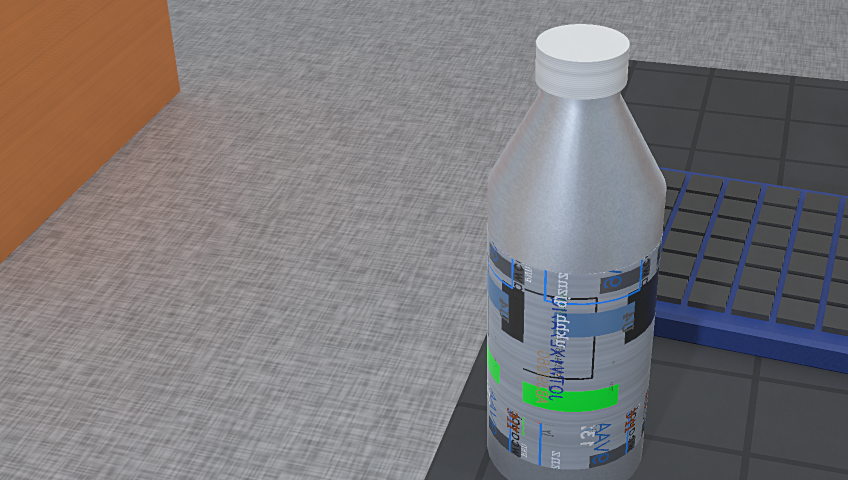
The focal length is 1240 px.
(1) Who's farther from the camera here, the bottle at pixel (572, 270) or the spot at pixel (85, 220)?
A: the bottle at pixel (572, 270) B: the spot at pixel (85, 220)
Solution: B
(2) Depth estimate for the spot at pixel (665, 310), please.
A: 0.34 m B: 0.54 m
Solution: B
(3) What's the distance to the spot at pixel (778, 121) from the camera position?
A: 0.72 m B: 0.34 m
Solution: A
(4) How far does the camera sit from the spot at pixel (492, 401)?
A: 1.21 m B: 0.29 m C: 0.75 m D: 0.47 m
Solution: D
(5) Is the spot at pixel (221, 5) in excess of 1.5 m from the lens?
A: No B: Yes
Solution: B
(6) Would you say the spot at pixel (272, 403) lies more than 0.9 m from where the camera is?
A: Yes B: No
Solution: A
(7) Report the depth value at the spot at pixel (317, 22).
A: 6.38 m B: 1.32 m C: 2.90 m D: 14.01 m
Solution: C
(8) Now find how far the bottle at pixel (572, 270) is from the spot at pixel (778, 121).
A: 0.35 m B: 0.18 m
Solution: A
